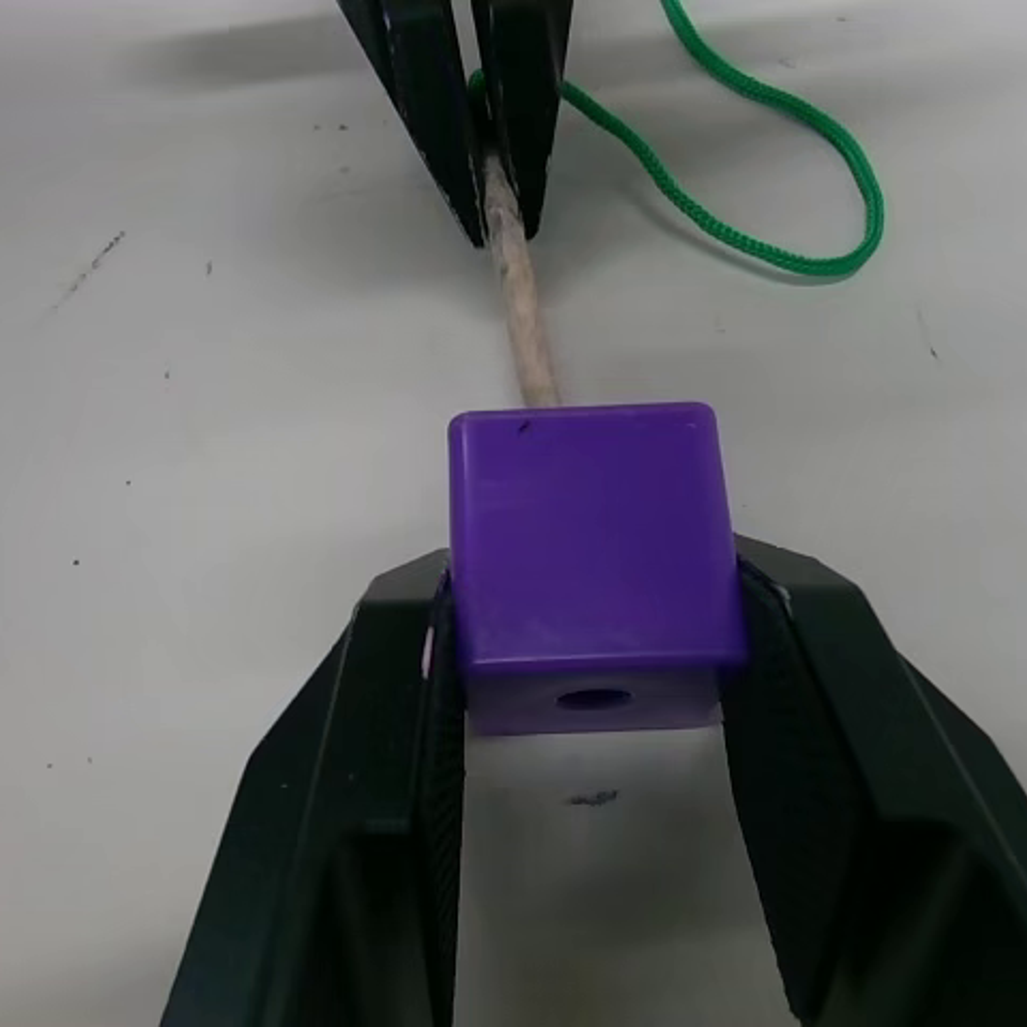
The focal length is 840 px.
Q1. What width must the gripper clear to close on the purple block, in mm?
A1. 27

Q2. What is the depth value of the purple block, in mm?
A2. 81

